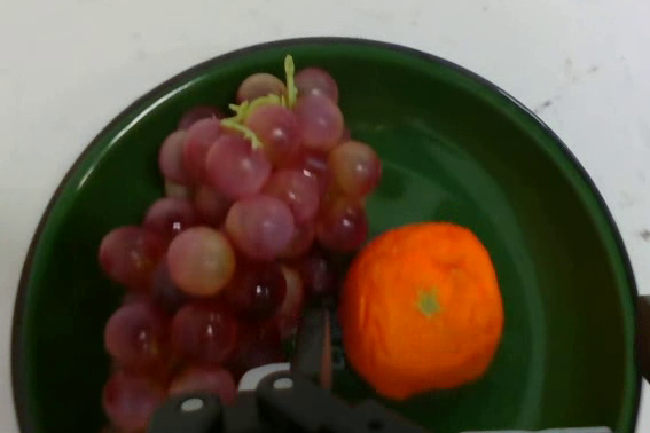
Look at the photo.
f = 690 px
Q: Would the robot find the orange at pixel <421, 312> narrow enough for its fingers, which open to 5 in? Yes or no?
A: yes
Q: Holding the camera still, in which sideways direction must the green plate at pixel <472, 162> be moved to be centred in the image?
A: left
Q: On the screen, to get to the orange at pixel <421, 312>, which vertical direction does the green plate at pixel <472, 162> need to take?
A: down
